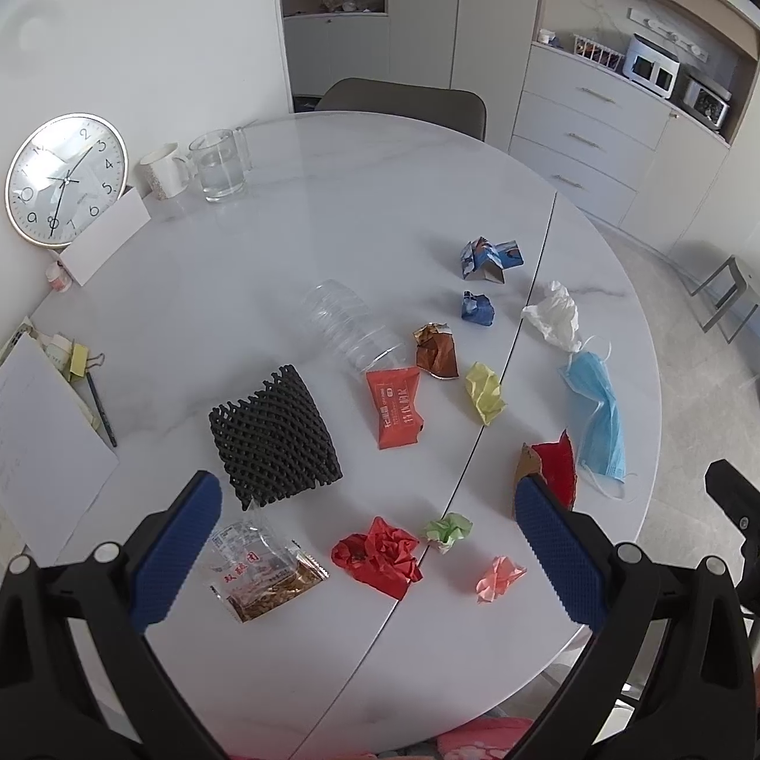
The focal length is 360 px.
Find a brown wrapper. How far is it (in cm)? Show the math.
Position in the image: (436, 357)
Edge pixels: (430, 323), (439, 378)
Span in the image = sqrt((439 - 430)**2 + (378 - 323)**2) = 56 px
Real span ~ 6.3 cm
Depth = focal length * real span / span in the image = 360 * 6.3 / 56 = 40.5 cm
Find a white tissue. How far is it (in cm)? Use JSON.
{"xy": [553, 317], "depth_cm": 41.5}
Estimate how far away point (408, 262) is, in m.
0.47
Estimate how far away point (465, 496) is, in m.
0.33
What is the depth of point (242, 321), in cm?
42.9
